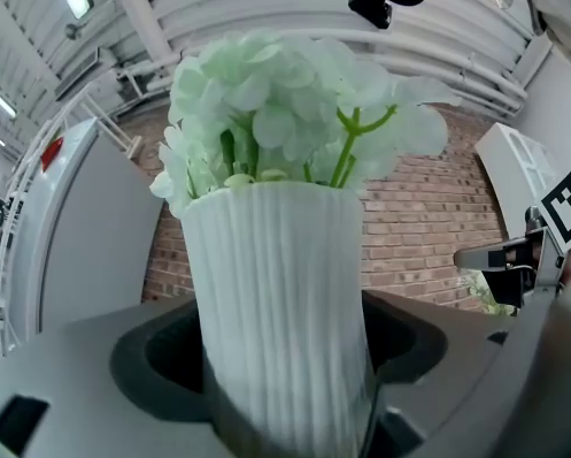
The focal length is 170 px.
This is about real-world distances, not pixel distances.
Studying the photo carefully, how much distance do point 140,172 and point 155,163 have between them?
495 mm

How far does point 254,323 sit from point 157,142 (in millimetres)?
1614

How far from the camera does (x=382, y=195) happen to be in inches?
32.71

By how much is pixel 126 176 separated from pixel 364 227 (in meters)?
1.11

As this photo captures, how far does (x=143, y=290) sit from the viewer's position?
0.78 meters

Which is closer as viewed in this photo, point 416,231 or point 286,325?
point 286,325

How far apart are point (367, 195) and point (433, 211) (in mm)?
407

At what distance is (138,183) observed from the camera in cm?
64.3

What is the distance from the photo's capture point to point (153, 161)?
1.03m

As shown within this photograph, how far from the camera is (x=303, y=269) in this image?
5.7 centimetres

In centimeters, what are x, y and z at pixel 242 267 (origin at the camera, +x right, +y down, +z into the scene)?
(-1.4, 1.3, 5.6)

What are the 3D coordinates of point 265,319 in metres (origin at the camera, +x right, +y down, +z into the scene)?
(-0.007, 0.032, 0.058)

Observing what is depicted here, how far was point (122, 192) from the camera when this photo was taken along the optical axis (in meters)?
0.56

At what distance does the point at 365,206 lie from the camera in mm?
820

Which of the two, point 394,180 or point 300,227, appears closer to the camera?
point 300,227

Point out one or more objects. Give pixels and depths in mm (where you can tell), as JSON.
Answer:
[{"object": "ribbed white vase", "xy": [282, 342], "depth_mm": 59}, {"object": "blooms", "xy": [282, 112]}]

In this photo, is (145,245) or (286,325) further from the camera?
(145,245)

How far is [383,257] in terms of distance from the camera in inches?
29.26
